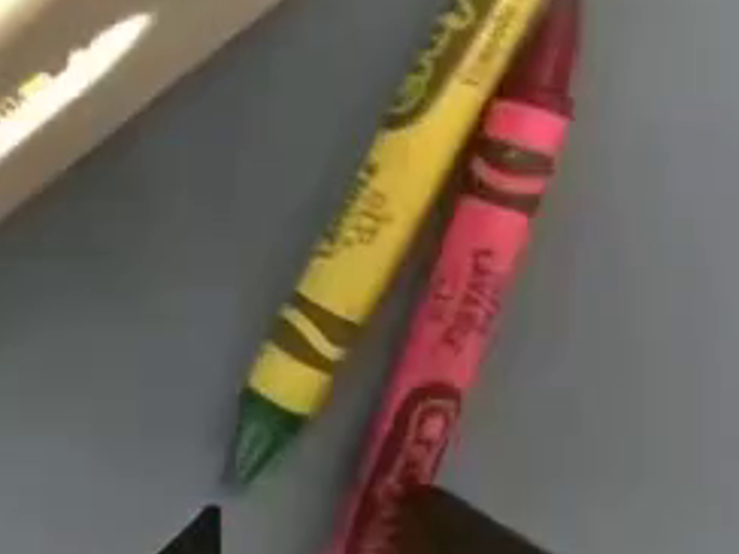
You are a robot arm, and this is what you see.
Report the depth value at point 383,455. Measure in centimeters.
About 11.4 cm from the camera.
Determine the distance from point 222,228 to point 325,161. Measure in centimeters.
That's roughly 1.4 cm.
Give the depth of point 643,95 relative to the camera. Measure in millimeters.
I'd estimate 115 mm.
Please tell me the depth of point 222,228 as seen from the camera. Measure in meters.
0.113 m or so.
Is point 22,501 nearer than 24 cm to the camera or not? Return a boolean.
true
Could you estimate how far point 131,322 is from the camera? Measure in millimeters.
Approximately 114 mm.
